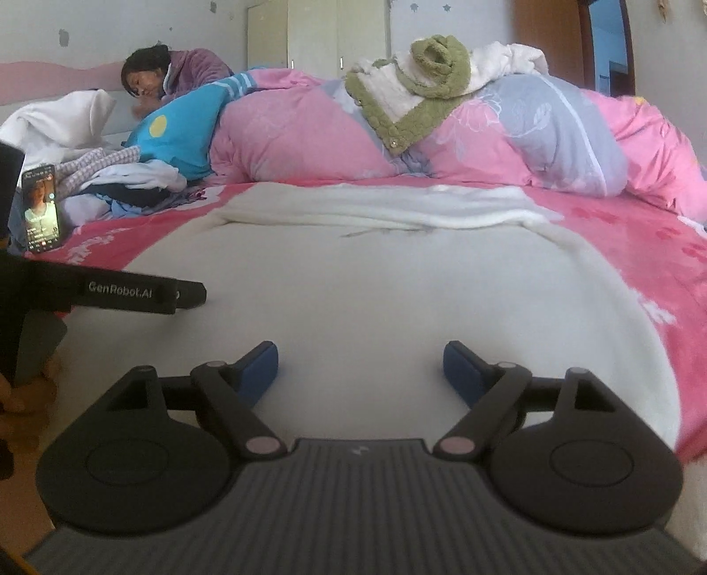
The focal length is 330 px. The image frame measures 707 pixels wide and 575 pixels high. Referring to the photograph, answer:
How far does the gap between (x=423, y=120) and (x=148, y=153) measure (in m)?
0.645

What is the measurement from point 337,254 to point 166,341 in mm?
169

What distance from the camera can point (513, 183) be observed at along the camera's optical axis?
0.657m

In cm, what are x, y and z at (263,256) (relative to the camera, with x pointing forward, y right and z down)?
(30.4, -9.1, -1.9)

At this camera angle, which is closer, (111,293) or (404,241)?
(111,293)

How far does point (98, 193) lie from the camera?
48.6 centimetres

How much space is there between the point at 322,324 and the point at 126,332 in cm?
14.1

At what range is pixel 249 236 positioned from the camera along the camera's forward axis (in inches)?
14.14

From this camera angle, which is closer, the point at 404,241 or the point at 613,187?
the point at 404,241

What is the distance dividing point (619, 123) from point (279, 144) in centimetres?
76.9

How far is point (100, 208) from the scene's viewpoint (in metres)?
0.479

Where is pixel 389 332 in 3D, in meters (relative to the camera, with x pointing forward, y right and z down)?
(0.192, 0.018, 0.033)

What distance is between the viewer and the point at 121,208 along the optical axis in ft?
1.660

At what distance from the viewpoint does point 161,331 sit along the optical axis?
0.190 metres

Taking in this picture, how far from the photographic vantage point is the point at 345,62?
2.025 meters

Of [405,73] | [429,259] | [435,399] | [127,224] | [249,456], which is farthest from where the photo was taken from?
[405,73]

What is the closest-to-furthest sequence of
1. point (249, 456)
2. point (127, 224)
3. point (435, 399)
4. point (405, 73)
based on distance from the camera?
point (249, 456) < point (435, 399) < point (127, 224) < point (405, 73)

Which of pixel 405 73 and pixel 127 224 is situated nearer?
pixel 127 224

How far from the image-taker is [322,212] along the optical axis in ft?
1.322

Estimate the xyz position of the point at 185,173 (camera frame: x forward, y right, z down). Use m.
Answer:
(0.689, -0.418, -0.246)

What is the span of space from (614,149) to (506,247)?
1.685ft

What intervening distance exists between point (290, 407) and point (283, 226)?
0.279 m

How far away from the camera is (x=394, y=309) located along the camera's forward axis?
0.215 metres
